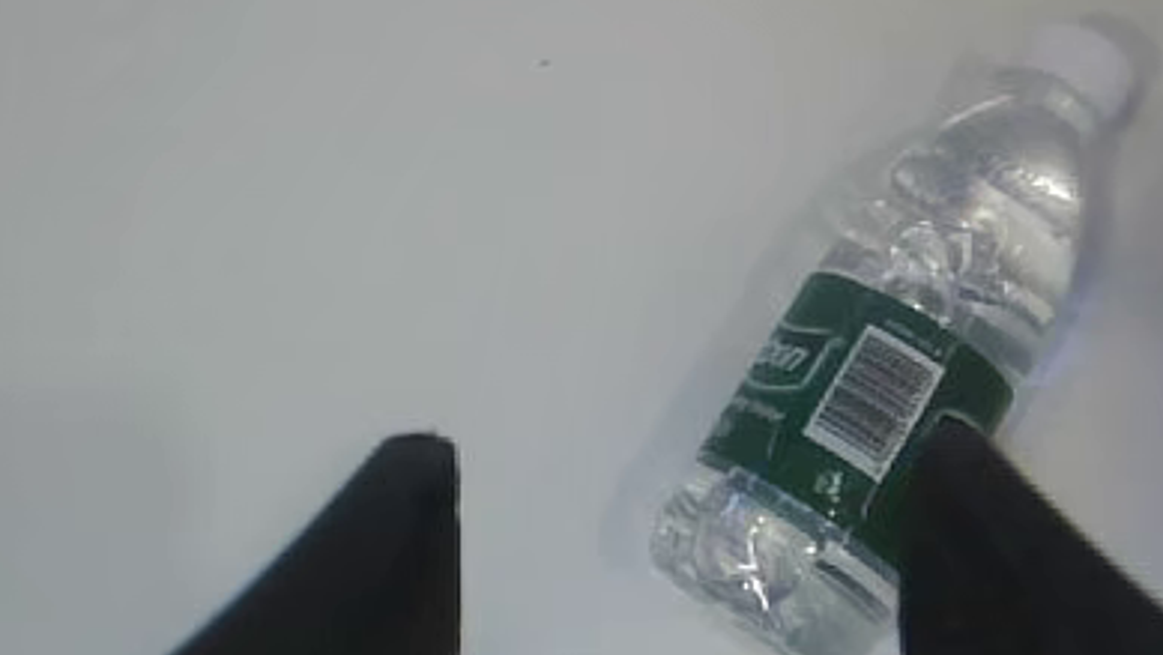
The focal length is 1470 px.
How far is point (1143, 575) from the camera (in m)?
0.369
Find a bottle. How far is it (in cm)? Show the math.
Position in the image: (931, 303)
Opposite edges: (742, 626), (1092, 31)
Size in the image = √((1092 - 742)² + (626 - 31)²) = 690 px
True size ≈ 17.7 cm
Distance from the camera = focal length · true size / size in the image = 1470 · 17.7 / 690 = 37.7 cm
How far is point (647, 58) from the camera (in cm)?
47.1
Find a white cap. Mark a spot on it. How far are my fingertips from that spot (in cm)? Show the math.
Where the fingertips would meet: pixel (679, 536), depth ≈ 12.0 cm
White cap: pixel (1077, 55), depth ≈ 38.8 cm
Forward = object depth - fingertip depth = 38.8 - 12.0 = 26.8 cm
Right of the fingertips ≈ 11.0 cm
Down from the fingertips ≈ -5.6 cm
Total distance = √(forward² + right² + down²) = √(26.8² + 11.0² + (-5.6)²) = 29.5 cm
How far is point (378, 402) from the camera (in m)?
0.442
